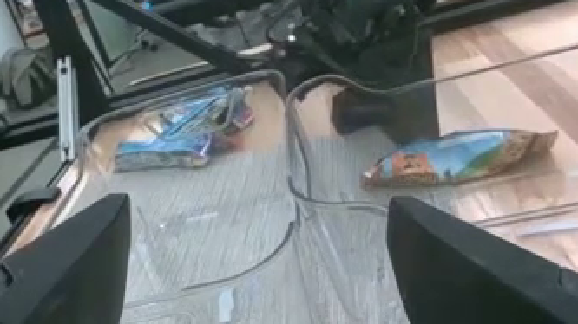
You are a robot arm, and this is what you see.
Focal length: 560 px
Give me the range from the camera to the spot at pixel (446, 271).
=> Its depth is about 0.090 metres.
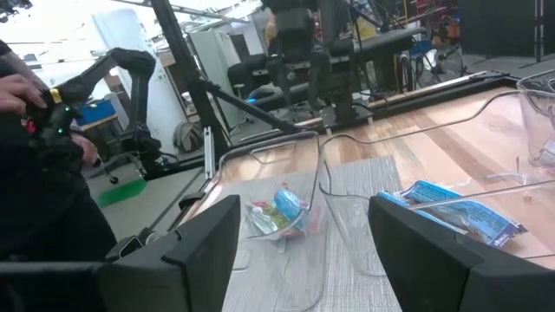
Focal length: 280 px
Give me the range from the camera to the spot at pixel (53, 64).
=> Its depth is about 3.644 metres.
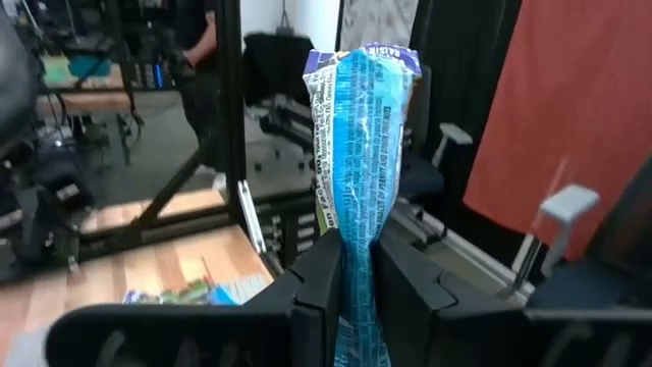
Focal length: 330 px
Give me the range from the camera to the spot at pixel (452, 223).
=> Its depth is about 2.221 metres.
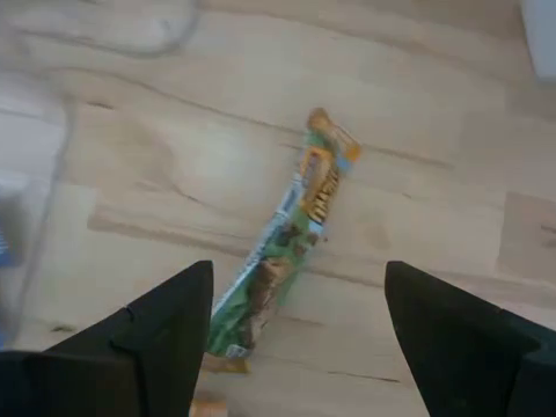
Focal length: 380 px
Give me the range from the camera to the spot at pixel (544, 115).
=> Its depth is about 0.227 metres.
